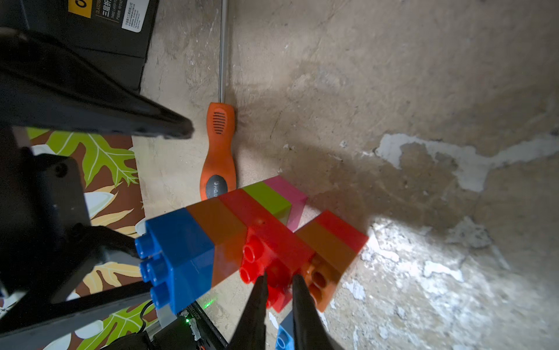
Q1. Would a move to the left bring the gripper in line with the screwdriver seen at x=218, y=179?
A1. Yes.

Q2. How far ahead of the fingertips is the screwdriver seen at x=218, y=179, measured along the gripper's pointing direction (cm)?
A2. Roughly 9.5 cm.

